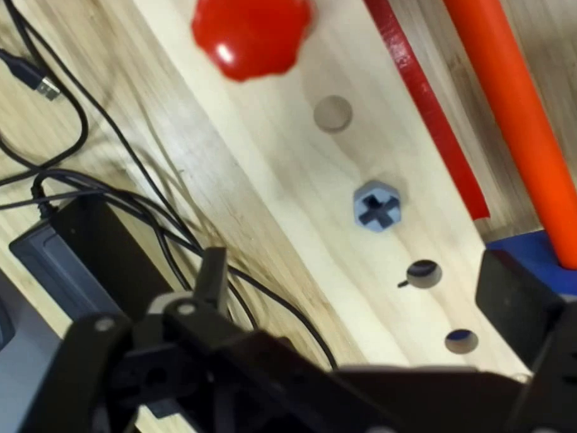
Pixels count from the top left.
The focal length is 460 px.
Of the grey cross-slotted hex bolt and the orange-red rod, which lies nearer to the camera? -> grey cross-slotted hex bolt
In this image, is the grey cross-slotted hex bolt narrower than 0.04 m? -> Yes
Is the red fluted handle or the wooden plank the nearer one? -> red fluted handle
